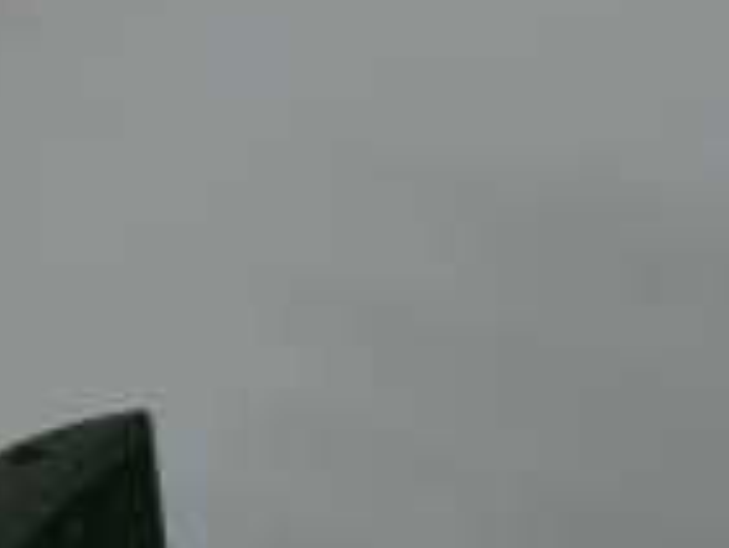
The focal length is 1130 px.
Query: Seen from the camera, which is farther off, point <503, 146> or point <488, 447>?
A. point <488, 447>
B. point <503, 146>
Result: B.
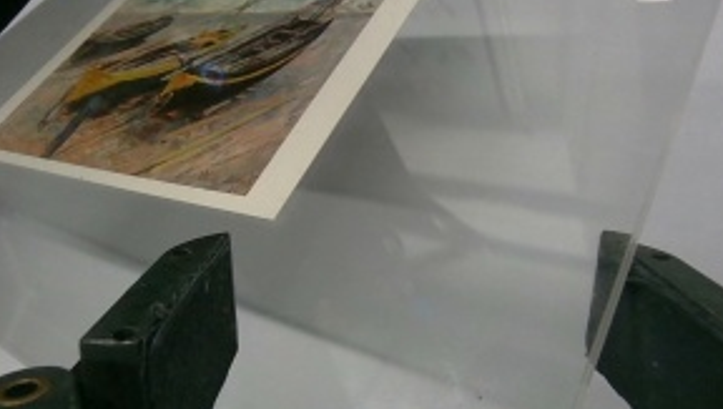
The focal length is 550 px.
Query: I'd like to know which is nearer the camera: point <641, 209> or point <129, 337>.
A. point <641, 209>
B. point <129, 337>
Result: B.
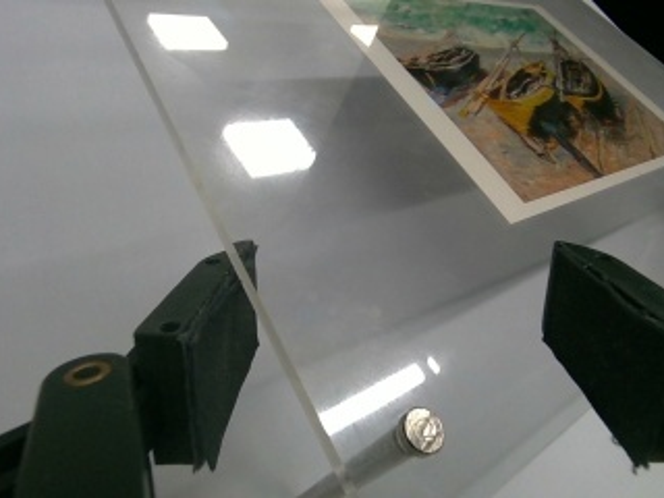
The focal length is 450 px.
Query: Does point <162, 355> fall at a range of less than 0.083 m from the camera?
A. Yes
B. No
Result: A.
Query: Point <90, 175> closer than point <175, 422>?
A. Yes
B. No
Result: B.
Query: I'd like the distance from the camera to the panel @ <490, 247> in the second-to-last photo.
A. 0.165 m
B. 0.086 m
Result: A.
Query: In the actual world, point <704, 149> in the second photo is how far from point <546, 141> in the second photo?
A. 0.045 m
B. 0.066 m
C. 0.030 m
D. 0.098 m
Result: A.
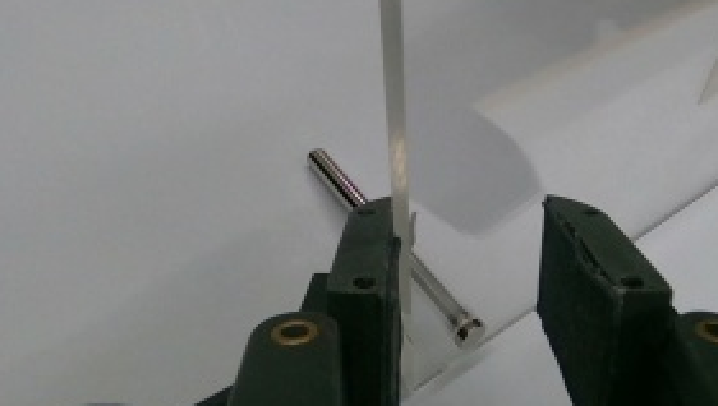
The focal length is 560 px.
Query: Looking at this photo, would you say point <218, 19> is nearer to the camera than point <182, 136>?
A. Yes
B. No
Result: B.
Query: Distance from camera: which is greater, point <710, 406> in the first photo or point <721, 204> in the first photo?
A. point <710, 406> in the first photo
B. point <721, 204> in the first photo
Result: B.
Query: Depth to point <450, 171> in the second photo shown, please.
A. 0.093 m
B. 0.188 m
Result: B.
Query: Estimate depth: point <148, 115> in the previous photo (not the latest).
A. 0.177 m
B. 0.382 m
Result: A.
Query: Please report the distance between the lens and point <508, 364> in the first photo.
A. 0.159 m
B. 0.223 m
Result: A.
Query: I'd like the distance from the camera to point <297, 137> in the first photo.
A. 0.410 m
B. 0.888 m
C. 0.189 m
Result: C.
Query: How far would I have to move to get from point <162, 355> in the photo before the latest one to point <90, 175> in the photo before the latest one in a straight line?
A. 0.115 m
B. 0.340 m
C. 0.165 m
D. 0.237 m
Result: A.
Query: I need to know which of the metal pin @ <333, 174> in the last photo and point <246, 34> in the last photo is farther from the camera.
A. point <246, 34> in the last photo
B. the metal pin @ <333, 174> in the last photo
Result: A.
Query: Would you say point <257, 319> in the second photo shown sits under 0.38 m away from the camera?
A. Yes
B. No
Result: A.
